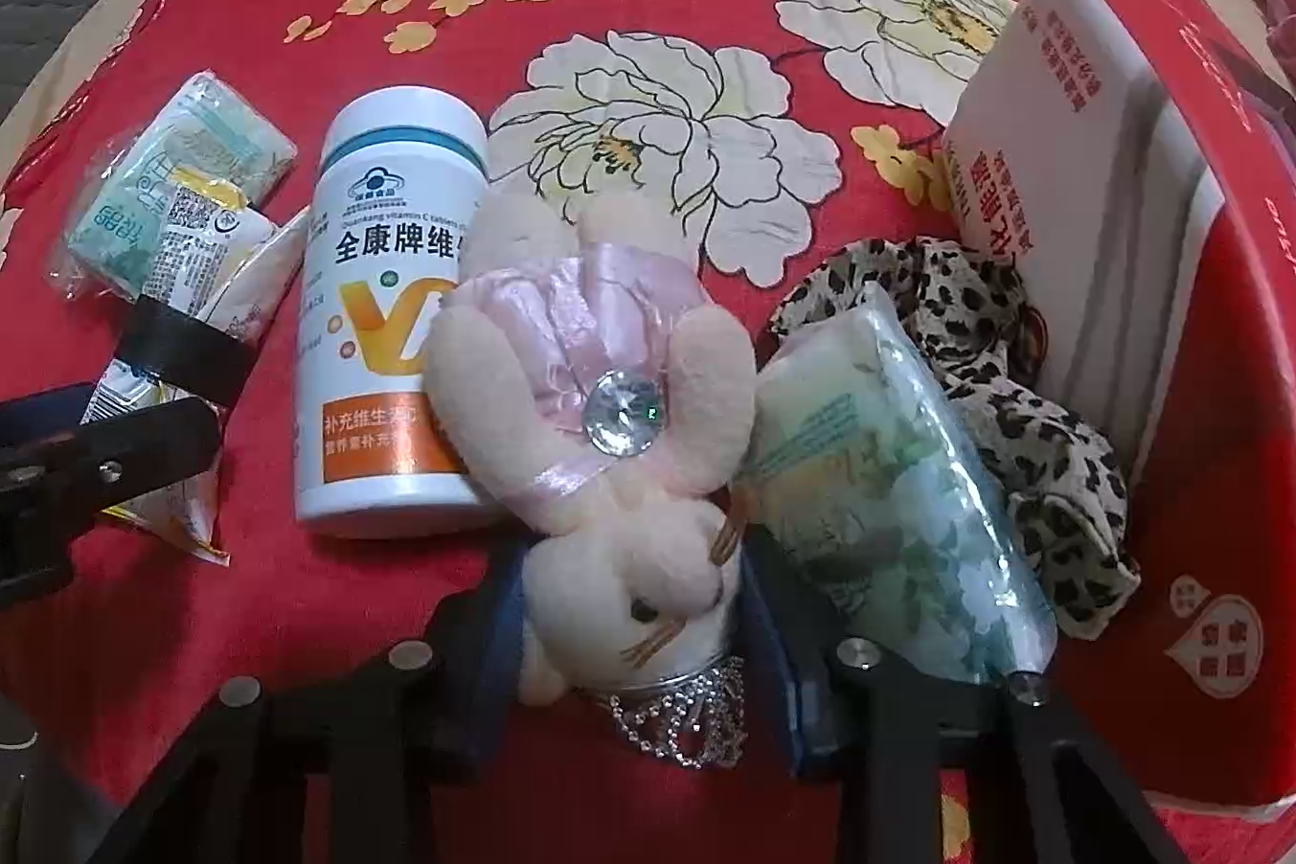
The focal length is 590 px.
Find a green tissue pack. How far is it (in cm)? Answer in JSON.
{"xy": [892, 497], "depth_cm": 8.4}
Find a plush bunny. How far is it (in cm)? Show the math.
Position in the image: (604, 392)
Opposite edges: (470, 472), (753, 386)
Size in the image = √((753 − 470)² + (472 − 386)²) = 296 px
Real size ≈ 5.3 cm
Distance = focal length × real size / size in the image = 590 × 5.3 / 296 = 10.6 cm
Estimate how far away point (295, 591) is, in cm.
11.8
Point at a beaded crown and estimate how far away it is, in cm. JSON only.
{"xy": [681, 708], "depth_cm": 9.6}
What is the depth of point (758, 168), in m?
0.15
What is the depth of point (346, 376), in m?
0.10
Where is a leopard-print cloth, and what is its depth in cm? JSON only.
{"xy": [1026, 392], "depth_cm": 8.9}
